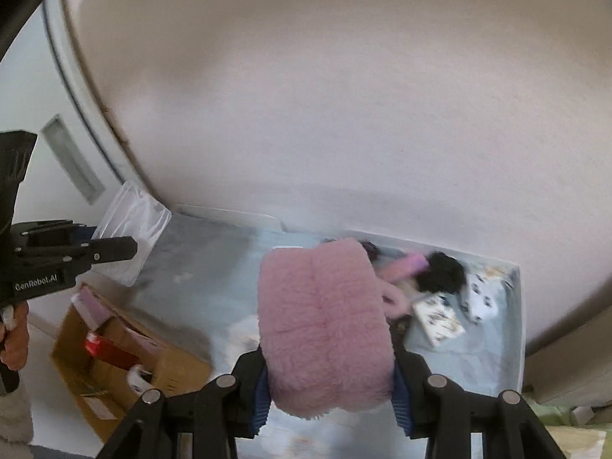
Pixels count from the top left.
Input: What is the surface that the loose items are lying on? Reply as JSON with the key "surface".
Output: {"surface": "a pale blue-grey tray-like surface with a raised rim"}
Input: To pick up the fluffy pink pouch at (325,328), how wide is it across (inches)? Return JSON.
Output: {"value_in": 2.0}
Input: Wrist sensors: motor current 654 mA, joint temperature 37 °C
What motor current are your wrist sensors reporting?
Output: 654 mA
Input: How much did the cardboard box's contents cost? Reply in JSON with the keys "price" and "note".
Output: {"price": null, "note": "I can't tell what the contents cost from a photo."}
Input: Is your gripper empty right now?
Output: No, it is holding something pink and fluffy.
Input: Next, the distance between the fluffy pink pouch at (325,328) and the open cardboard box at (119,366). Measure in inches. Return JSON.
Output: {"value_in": 16.2}
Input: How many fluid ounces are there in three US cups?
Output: Three US cups hold 24 US fluid ounces.
